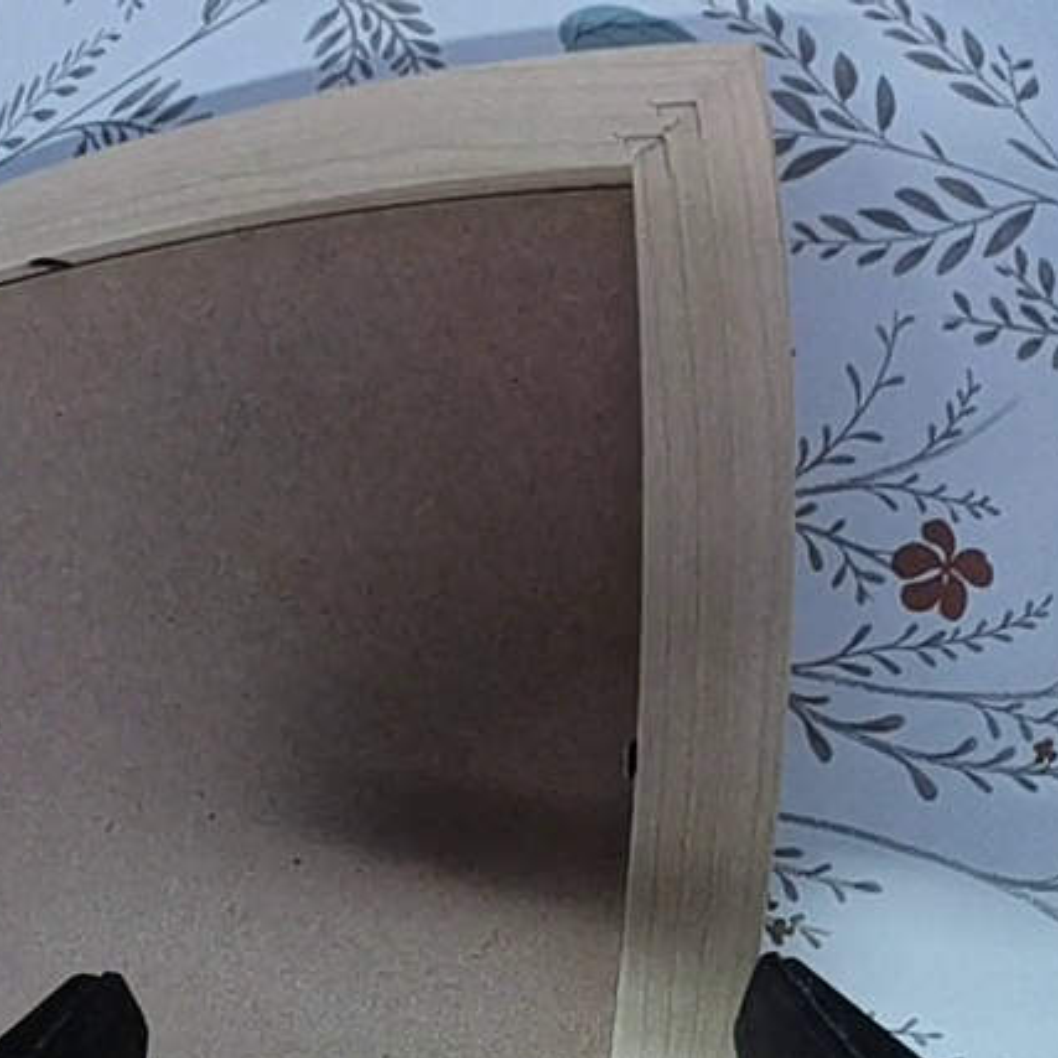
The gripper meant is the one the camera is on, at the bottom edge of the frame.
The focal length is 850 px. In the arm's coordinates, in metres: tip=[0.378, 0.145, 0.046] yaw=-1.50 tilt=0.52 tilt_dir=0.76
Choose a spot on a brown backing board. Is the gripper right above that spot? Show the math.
Brown backing board: pixel (152, 618)
Where the gripper would land: (483, 950)
Gap right in the image ≈ -0.052 m
Gap up in the image ≈ 0.048 m
Image right, in the arm's axes = (cos(yaw), sin(yaw)) = (cos(-1.50), sin(-1.50)) = (0.071, -0.997)
Image up, in the arm's axes = (-sin(yaw), cos(yaw)) = (0.997, 0.071)
Move = gap right × image right + gap up × image up = -0.052 × (0.071, -0.997) + 0.048 × (0.997, 0.071) = (0.044, 0.055) m
New position = tip + move = (0.378, 0.145) + (0.044, 0.055) = (0.422, 0.200) m
Length of the move = √(0.044² + 0.055²) = 0.070 m
Lined up (within 0.02 m)? 0.070 ≥ 0.02, so no
